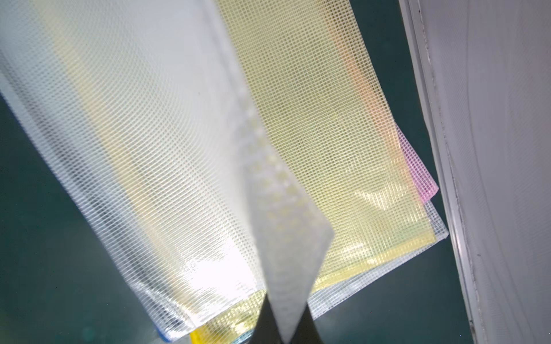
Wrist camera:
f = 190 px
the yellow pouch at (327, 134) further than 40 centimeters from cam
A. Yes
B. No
B.
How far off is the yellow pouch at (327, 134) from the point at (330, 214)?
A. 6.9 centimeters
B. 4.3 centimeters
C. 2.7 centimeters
A.
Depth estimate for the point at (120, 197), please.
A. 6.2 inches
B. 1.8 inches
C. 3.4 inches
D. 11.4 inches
A.
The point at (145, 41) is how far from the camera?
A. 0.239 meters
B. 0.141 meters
B.
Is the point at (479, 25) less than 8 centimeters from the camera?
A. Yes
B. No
B.
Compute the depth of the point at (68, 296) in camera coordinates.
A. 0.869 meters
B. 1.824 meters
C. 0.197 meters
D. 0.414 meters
C.
